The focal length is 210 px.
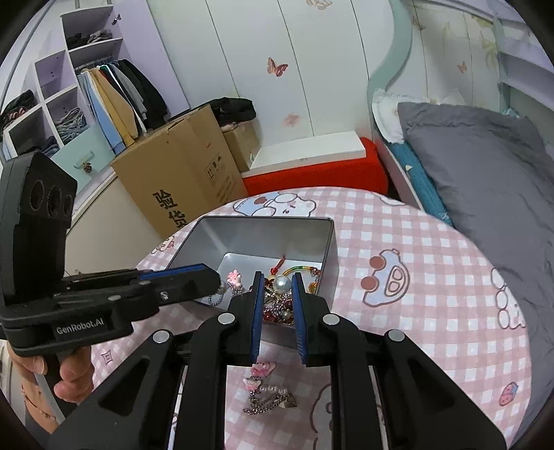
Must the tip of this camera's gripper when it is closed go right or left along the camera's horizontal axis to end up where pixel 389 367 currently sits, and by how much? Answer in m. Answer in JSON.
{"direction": "right", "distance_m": 0.037}

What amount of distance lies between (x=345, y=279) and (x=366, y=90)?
1.242 meters

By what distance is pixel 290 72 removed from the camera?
0.993 m

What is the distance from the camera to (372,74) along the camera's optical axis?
2.964 feet

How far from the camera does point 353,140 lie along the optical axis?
42.12 inches

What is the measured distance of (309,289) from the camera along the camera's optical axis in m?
0.192

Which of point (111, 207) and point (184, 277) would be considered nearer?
point (184, 277)

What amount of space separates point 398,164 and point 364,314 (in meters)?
0.861

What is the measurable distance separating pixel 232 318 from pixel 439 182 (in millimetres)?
760

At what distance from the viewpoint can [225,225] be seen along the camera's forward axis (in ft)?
0.722

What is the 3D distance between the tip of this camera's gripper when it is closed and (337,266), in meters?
0.084

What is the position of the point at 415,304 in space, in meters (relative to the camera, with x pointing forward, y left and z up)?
(0.153, -0.125, -0.070)

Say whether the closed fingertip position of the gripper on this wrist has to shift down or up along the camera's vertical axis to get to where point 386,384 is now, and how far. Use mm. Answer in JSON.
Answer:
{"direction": "down", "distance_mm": 17}

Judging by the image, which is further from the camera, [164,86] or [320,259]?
[164,86]

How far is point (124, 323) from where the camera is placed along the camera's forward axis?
0.230 ft

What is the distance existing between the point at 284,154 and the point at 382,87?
2.374 feet

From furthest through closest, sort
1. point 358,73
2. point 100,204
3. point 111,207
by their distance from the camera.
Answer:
point 358,73
point 111,207
point 100,204

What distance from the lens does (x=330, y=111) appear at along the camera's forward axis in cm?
113.2

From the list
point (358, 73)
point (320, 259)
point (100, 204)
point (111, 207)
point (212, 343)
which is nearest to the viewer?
point (212, 343)

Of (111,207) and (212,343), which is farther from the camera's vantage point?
(111,207)

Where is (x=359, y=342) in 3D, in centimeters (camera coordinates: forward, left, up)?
(6.2, -2.9, -4.0)

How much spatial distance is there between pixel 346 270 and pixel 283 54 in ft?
4.039

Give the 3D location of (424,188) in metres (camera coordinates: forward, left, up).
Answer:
(0.619, -0.525, 0.134)

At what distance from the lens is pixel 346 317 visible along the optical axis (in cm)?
16.9

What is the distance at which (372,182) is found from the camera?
1031 mm

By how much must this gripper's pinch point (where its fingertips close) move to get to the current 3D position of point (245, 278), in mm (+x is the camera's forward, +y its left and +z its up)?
(101, 35, -21)

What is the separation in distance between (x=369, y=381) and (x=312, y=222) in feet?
0.459
